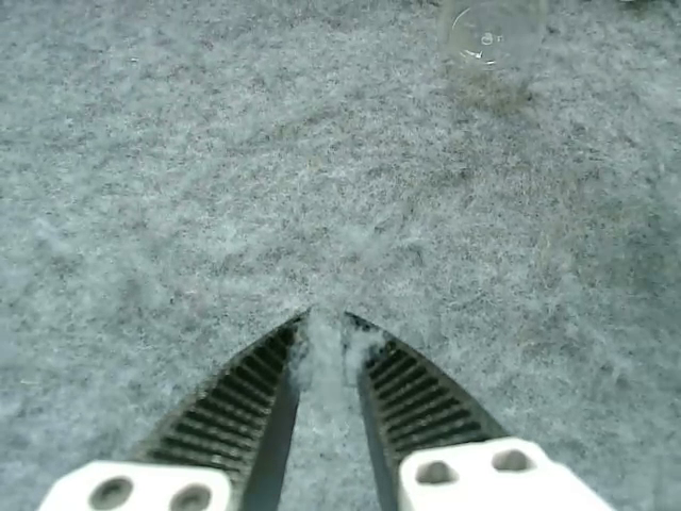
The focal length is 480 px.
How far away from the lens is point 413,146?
0.655ft

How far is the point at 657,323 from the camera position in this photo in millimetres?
179

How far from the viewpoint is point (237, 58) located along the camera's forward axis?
20.9 cm

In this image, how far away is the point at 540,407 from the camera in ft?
0.542

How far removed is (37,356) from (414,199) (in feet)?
0.472

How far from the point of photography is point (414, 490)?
0.239 feet

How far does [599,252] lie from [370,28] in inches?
5.46

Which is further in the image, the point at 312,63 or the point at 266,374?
the point at 312,63

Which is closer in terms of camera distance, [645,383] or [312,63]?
[645,383]

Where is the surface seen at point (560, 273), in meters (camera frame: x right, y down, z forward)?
(0.083, 0.007, 0.183)

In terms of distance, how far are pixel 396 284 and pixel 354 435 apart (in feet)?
0.178

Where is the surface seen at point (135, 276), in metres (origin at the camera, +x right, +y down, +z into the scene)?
(-0.073, 0.008, 0.171)

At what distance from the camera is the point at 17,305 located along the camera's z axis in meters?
0.164

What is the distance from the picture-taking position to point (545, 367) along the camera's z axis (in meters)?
0.171

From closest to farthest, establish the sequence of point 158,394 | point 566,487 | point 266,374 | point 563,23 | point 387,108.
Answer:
point 566,487 → point 266,374 → point 158,394 → point 387,108 → point 563,23

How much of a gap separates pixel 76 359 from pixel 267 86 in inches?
5.05

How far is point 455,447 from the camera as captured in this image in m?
0.081

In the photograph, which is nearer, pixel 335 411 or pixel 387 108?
pixel 335 411

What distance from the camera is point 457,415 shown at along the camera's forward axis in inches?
3.62

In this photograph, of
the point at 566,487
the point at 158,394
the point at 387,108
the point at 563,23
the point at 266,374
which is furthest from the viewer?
the point at 563,23

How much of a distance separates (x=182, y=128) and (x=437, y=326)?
127mm

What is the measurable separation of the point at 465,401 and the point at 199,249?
0.116 meters

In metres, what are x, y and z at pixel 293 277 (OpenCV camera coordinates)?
(-0.017, 0.008, 0.176)
